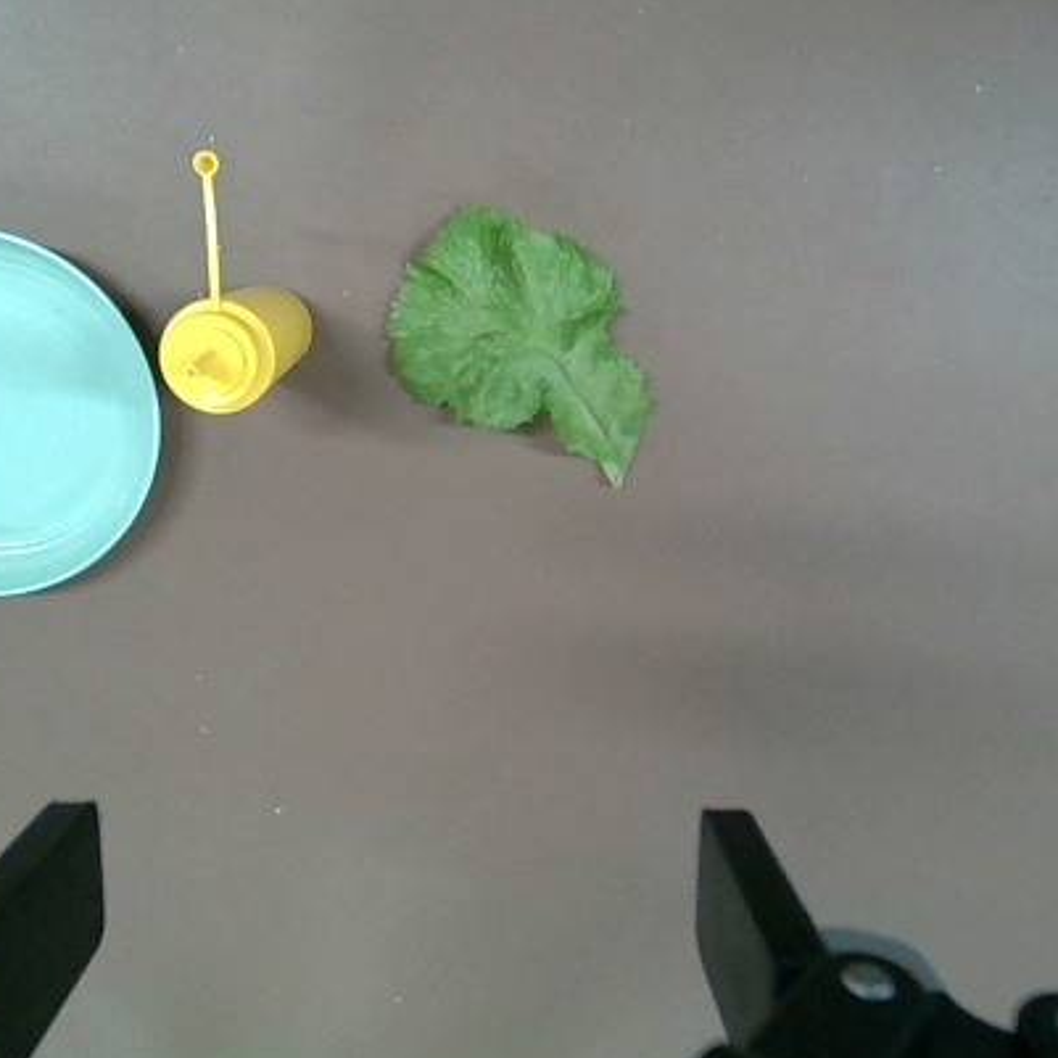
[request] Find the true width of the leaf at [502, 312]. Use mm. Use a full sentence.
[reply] The breadth of the leaf at [502, 312] is about 138 millimetres.
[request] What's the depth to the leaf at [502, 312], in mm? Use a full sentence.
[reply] In this image, the depth of the leaf at [502, 312] is roughly 533 millimetres.
